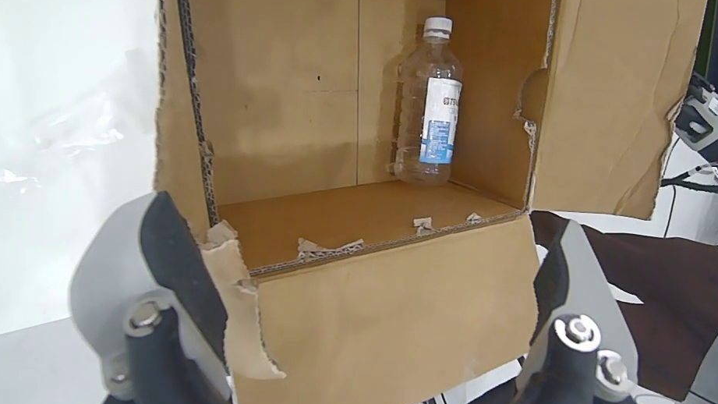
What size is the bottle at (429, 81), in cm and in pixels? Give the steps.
Actual span ≈ 18.2 cm
Edge pixels: (425, 185), (432, 17)
Span in pixels = √((432 - 425)² + (185 - 17)²) = 168 px
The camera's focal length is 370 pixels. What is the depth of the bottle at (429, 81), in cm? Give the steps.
Depth = focal length · actual span / span in pixels = 370 · 18.2 / 168 = 40.1 cm
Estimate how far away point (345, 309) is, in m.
0.284
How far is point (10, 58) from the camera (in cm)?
27.5
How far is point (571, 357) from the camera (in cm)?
7.9
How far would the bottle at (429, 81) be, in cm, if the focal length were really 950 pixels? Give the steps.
Depth = focal length · actual span / span in pixels = 950 · 18.2 / 168 = 102.9 cm
